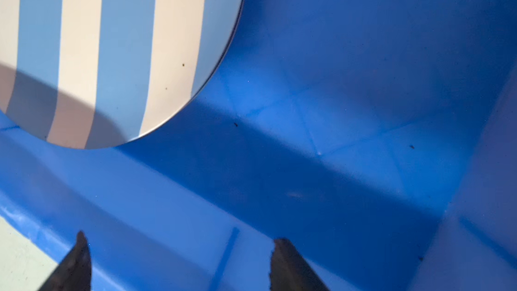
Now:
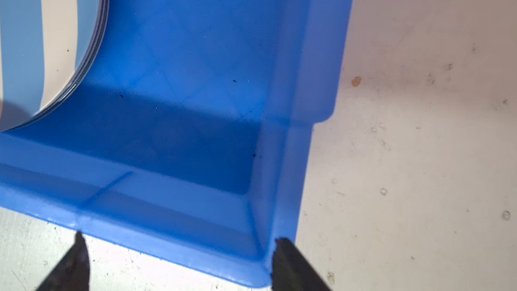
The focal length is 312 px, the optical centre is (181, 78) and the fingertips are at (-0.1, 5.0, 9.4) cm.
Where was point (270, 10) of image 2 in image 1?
[498, 50]
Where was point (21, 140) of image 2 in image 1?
[109, 159]
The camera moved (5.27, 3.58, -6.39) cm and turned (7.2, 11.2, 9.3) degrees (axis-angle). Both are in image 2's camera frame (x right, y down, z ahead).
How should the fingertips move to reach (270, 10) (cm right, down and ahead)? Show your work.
In image 1: (498, 50)
Lens distortion: small
Corrected for the turn = (498, 50) rotated by (-7.2, -11.2, -9.3) degrees = (387, 52)
Parallax in x = 387 − 270 = 117 px
Pixels from centre = 387 − 181 = 206 px
Depth = (focal length × move right − pixels from centre × move ahead) ÷ parallax = (312 × 5.27 − 206 × (-6.39)) ÷ 117 = (1644.24 − (-1316.34)) ÷ 117 = 2960.58 ÷ 117 = 25.3 cm
Right of the camera ≈ 7.2 cm
Down from the camera ≈ -5.1 cm
Offset = (right, down, depth) − fingertips = (7.2, -5.1, 25.3) − (-0.1, 5.0, 9.4) = (7.3, -10.1, 15.9) cm
Would closing now pinch that exact spot? no
